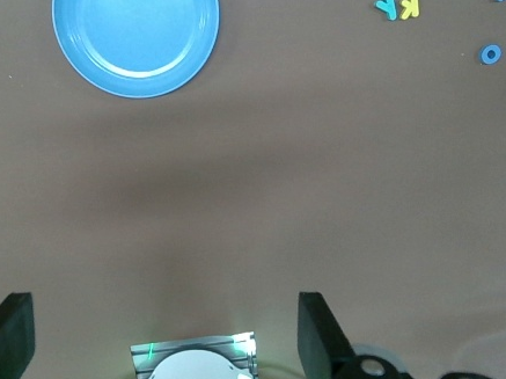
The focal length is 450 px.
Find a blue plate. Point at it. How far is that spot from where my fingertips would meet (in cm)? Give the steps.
Where the fingertips would meet: pixel (167, 302), depth ≈ 16.4 cm
Blue plate: pixel (137, 12), depth ≈ 54.6 cm
Forward = object depth - fingertip depth = 54.6 - 16.4 = 38.2 cm
Right of the fingertips ≈ -6.1 cm
Down from the fingertips ≈ -20.9 cm
Straight-line distance = √(forward² + right² + down²) = √(38.2² + (-6.1)² + (-20.9)²) = 44.0 cm
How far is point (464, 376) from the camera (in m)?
0.099
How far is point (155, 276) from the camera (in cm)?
66.1
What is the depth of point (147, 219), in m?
0.634
